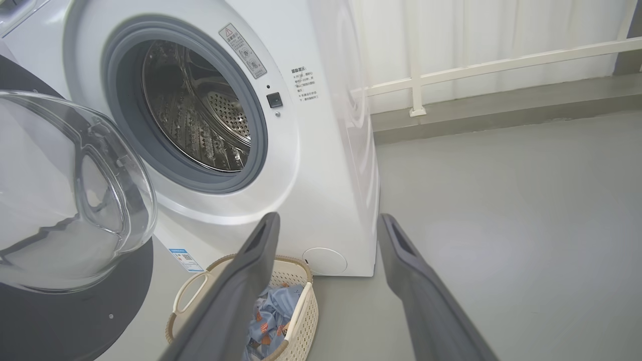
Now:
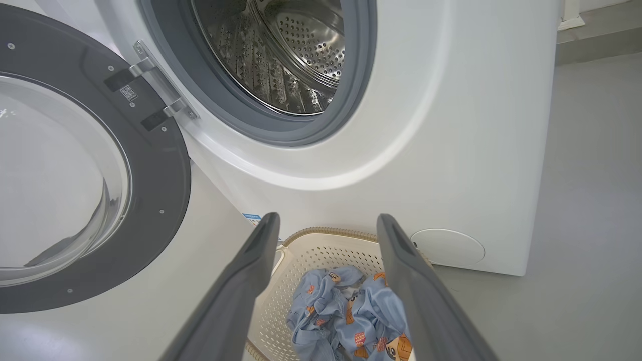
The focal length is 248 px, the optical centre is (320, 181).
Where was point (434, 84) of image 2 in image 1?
[299, 158]
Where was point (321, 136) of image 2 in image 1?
[237, 184]
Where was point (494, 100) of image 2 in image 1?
[326, 168]
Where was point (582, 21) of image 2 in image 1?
[424, 111]
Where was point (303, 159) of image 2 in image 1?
[224, 201]
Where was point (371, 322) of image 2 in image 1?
[272, 313]
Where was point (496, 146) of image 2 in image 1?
[333, 192]
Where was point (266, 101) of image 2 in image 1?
[197, 157]
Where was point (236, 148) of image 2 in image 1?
[167, 192]
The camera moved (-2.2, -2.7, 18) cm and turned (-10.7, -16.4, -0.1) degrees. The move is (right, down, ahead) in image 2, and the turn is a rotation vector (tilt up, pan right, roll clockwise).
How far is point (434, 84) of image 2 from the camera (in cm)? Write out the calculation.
Match in image 1: (299, 158)
Lens distortion: small
Corrected for the turn = (299, 158) rotated by (10.7, 16.4, 0.1) degrees = (372, 109)
Disparity in x = 372 - 434 = -62 px
Pixels from centre = 372 - 320 = 52 px
Depth = (focal length × move right - pixels from centre × move ahead) / disparity = (248 × (-2.2) - 52 × 18) / (-62) = (-545.6 - 936) / (-62) = -1481.6 / (-62) = 23.9 cm
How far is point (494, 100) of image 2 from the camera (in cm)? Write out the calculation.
Match in image 1: (326, 168)
Lens distortion: small
Corrected for the turn = (326, 168) rotated by (10.7, 16.4, 0.1) degrees = (401, 118)
Disparity in x = 401 - 494 = -93 px
Pixels from centre = 401 - 320 = 81 px
Depth = (focal length × move right - pixels from centre × move ahead) / disparity = (248 × (-2.2) - 81 × 18) / (-93) = (-545.6 - 1458) / (-93) = -2003.6 / (-93) = 21.5 cm
